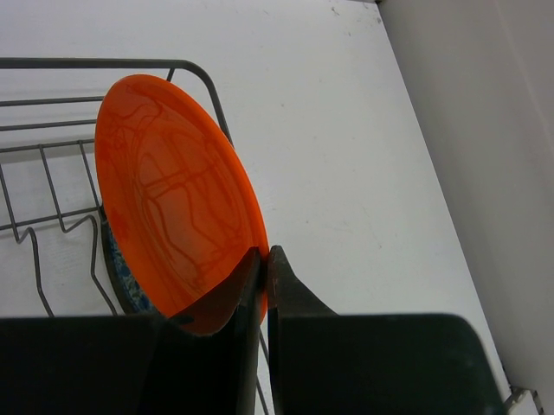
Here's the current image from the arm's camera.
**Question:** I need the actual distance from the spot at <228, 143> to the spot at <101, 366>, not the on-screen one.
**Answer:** 4.9 inches

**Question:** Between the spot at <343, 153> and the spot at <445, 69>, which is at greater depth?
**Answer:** The spot at <445, 69>

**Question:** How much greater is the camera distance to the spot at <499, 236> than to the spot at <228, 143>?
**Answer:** 16.2 inches

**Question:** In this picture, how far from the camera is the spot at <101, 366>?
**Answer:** 1.2 inches

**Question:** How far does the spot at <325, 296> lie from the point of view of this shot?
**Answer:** 16.4 inches

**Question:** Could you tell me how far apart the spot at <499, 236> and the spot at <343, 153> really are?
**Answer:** 12.3 inches

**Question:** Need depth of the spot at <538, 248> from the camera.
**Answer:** 20.4 inches

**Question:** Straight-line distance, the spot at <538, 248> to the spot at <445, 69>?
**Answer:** 12.7 inches

